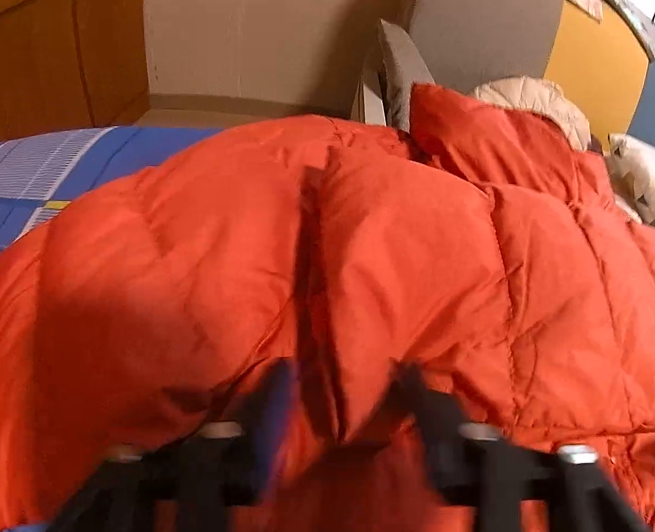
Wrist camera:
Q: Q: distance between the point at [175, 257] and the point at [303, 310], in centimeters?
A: 6
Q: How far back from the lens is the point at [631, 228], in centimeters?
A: 18
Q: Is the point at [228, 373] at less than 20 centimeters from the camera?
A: yep
